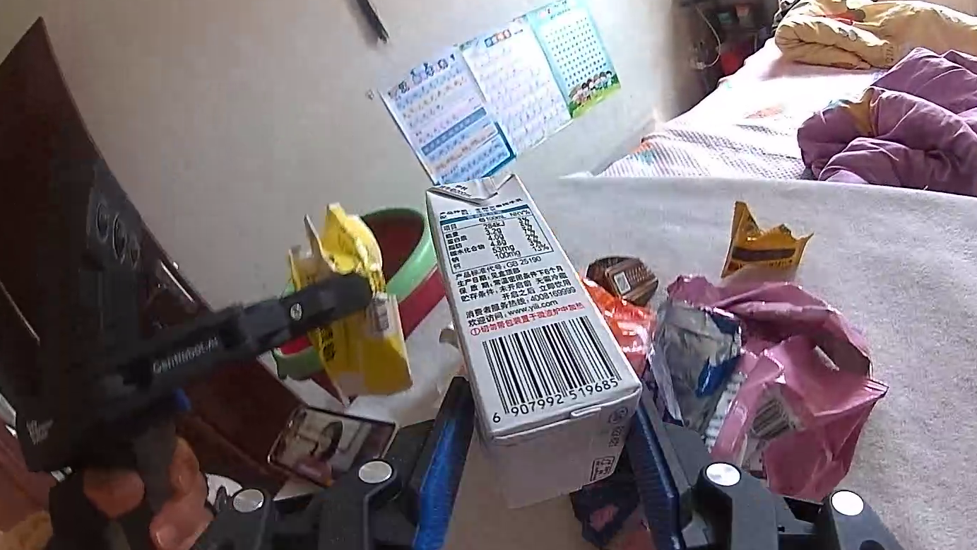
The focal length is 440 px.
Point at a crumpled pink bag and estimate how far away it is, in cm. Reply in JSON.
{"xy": [779, 367], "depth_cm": 16.3}
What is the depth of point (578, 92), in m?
2.009
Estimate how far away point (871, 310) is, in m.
0.216
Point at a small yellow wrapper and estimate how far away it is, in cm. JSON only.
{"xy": [761, 244], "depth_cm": 26.1}
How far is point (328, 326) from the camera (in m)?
0.230
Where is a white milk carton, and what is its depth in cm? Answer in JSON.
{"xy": [525, 318], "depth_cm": 11.4}
